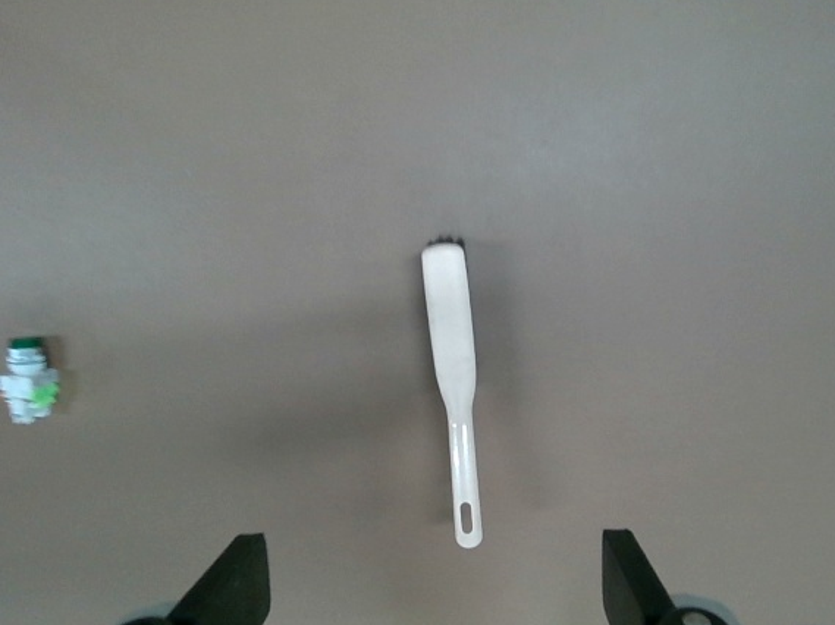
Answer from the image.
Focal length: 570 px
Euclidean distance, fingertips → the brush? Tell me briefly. Around 36.8 centimeters, I'd say.
